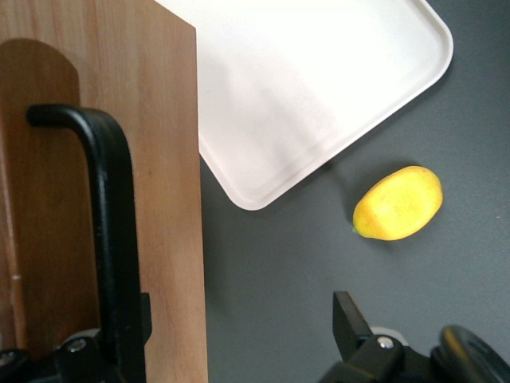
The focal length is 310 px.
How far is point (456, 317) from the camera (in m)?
0.302
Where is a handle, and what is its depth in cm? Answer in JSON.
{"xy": [100, 133], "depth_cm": 9.7}
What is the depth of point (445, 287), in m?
0.302
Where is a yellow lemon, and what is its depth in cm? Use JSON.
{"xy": [404, 199], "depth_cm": 26.8}
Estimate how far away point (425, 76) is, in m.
0.281
